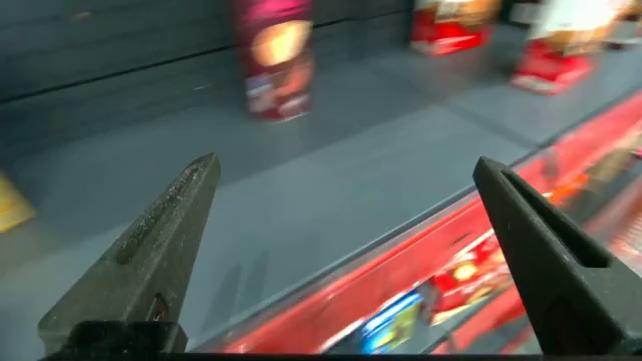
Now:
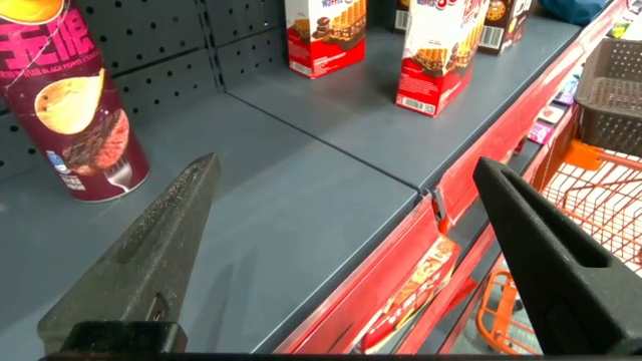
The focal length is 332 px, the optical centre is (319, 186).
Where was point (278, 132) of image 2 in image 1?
[406, 93]
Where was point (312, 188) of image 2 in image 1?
[438, 134]
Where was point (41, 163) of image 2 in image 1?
[224, 95]
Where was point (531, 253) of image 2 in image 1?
on the gripper
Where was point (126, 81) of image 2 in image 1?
hidden
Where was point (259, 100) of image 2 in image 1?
[387, 69]
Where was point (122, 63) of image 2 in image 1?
hidden
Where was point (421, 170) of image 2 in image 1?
[536, 135]
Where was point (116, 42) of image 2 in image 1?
hidden
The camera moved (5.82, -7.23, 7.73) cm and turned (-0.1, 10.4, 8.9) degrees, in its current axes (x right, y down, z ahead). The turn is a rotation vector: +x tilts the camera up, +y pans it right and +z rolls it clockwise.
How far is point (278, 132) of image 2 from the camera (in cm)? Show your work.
Match in image 1: (406, 93)
Lens distortion: small
With the camera's turn undone = (406, 93) rotated by (0.1, -10.4, -8.9) degrees = (329, 87)
Parallax in x = 329 - 278 = 51 px
Pixels from centre = 329 - 319 = 10 px
Depth = (focal length · move right - pixels from centre · move ahead) / parallax = (332 · 5.82 - 10 · 7.73) / 51 = (1932.24 - 77.3) / 51 = 1854.94 / 51 = 36.4 cm
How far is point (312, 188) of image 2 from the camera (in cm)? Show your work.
Match in image 1: (438, 134)
Lens distortion: small
With the camera's turn undone = (438, 134) rotated by (0.1, -10.4, -8.9) degrees = (365, 123)
Parallax in y = 123 - 188 = -65 px
Pixels from centre = 123 - 186 = -63 px
Depth = (focal length · move down - pixels from centre · move ahead) / parallax = (332 · (-7.23) - (-63) · 7.73) / (-65) = (-2400.36 - (-486.99)) / (-65) = -1913.37 / (-65) = 29.4 cm
